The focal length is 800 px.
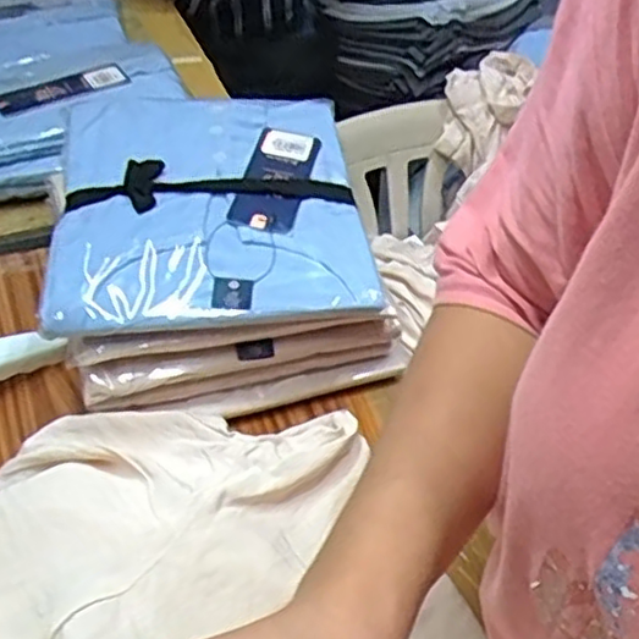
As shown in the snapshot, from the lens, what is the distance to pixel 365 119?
1.059 meters

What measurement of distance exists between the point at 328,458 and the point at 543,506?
27.5 cm

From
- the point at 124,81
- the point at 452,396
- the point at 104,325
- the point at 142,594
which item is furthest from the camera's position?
the point at 124,81

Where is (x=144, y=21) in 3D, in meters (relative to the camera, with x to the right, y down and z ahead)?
(-0.208, -0.354, 1.004)

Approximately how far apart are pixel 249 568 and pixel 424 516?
18.7 cm

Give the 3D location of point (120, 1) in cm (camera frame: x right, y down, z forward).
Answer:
(-24.8, -39.5, 105.4)

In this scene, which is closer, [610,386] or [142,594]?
[610,386]

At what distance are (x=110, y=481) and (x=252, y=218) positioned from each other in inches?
7.79

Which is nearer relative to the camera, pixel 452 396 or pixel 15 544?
pixel 452 396

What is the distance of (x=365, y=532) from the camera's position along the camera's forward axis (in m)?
0.284

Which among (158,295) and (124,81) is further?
(124,81)

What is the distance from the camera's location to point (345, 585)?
10.22 inches

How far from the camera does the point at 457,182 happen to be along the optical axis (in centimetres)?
126.5

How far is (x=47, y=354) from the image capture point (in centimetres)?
58.2

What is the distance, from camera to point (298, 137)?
2.071 ft

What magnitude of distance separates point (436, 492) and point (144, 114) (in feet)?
1.506

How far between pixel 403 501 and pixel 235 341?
26.1 cm

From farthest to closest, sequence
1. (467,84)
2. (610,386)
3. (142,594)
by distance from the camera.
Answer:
(467,84) → (142,594) → (610,386)

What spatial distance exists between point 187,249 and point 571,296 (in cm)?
33.7

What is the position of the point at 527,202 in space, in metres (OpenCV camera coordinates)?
(0.086, -0.048, 0.332)

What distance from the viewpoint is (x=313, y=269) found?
532 mm

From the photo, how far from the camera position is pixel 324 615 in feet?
0.802

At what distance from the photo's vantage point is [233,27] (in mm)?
1126
